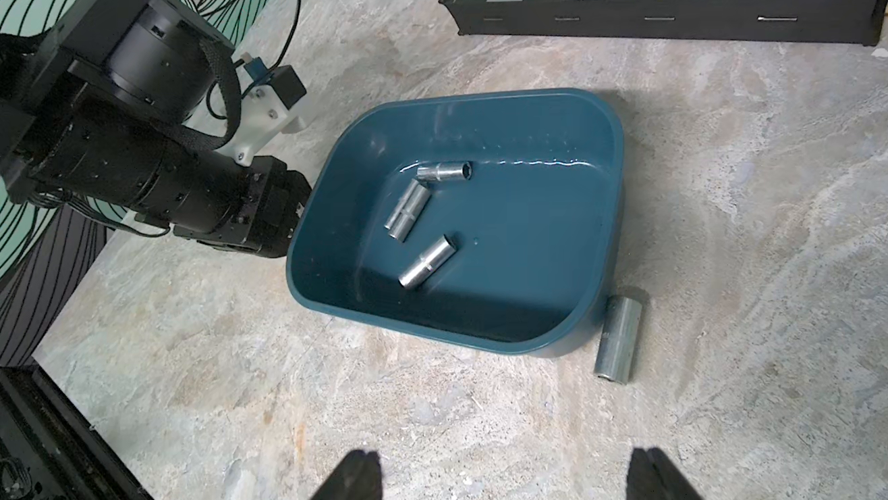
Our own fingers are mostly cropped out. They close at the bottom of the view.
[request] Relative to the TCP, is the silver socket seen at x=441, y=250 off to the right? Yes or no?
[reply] No
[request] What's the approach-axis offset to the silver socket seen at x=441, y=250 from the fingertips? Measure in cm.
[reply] 23cm
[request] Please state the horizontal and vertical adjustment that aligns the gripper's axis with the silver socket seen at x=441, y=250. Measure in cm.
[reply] Left by 4cm, down by 9cm
